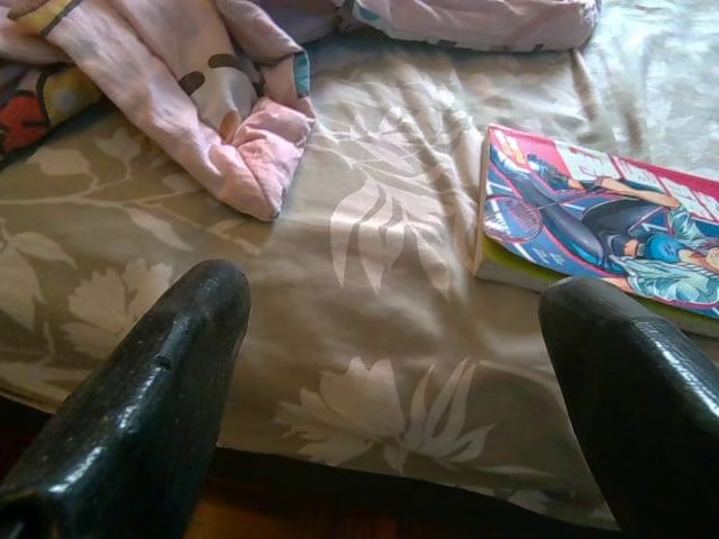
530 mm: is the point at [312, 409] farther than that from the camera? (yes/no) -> No.
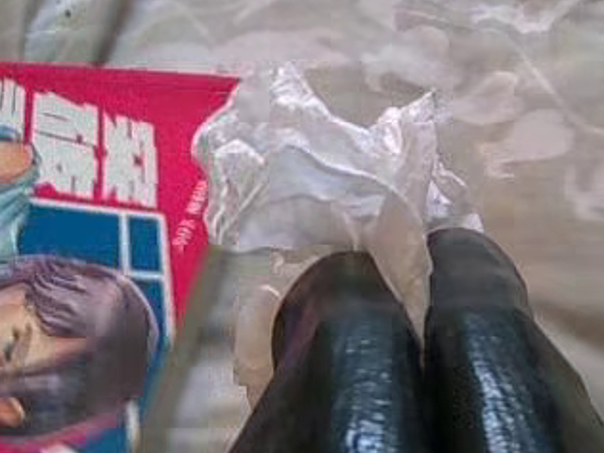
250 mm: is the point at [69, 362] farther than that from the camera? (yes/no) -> No.
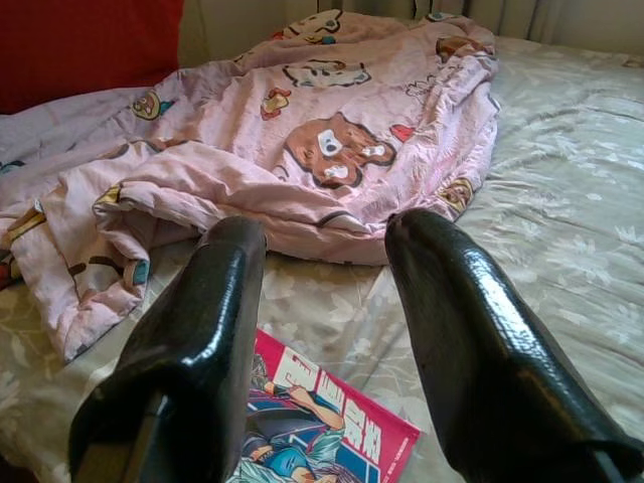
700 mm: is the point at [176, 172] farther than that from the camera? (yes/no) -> No.
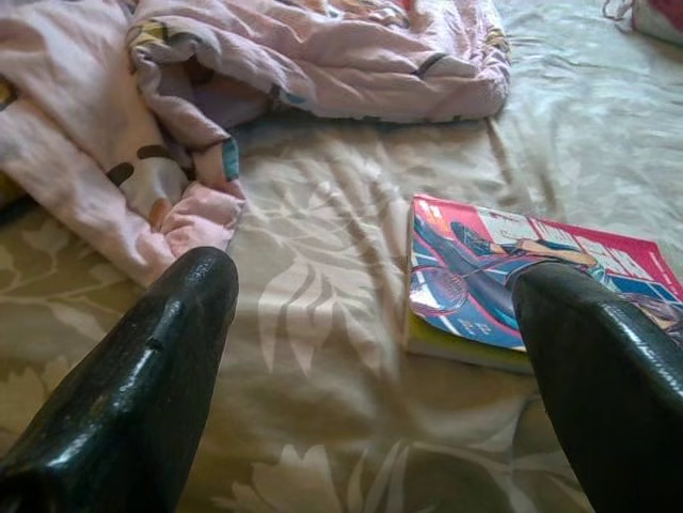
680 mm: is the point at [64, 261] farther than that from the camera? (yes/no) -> No.
